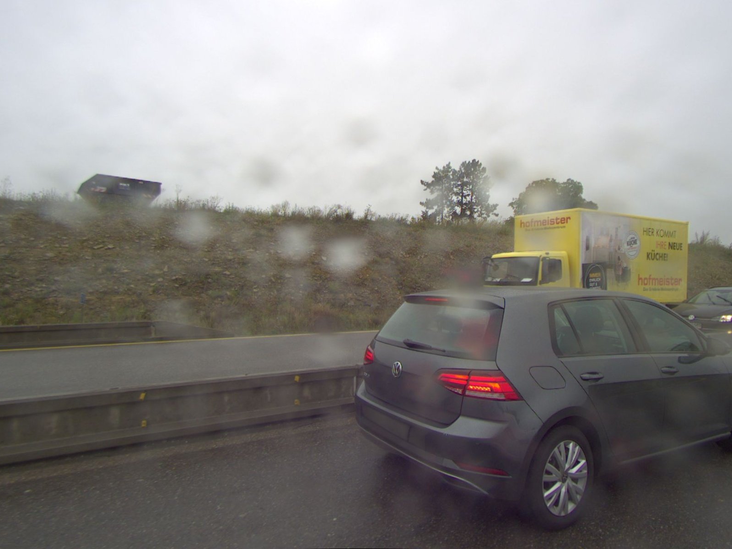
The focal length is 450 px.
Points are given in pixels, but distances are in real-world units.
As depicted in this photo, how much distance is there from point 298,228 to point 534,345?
2488cm

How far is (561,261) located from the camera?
14537 mm

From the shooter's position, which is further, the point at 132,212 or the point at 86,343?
the point at 132,212

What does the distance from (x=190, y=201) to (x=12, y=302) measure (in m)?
12.1

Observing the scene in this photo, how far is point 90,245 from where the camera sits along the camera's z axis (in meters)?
18.9

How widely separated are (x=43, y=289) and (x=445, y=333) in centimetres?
1773

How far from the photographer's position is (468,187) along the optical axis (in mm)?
57223

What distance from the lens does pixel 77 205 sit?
22169 mm

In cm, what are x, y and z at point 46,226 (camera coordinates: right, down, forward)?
(-1379, -200, 1936)

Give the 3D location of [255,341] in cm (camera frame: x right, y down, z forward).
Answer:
(-253, 147, 1030)

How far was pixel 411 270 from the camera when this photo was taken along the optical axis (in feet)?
86.1

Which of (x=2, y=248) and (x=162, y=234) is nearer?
(x=2, y=248)

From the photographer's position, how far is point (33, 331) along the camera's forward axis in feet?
32.2

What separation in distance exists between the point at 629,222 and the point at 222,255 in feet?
55.6

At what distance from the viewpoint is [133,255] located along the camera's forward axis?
19455mm

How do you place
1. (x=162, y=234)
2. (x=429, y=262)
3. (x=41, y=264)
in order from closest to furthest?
(x=41, y=264) < (x=162, y=234) < (x=429, y=262)

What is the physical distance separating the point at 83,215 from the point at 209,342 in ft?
51.1

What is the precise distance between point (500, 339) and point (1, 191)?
25476mm

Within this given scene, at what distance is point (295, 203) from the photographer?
29.6m

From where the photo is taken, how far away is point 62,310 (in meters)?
15.4

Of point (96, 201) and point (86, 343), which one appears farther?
point (96, 201)

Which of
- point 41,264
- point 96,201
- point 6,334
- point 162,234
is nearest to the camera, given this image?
point 6,334

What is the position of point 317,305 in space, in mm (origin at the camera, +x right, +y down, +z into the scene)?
(-1954, 1185, 17988)
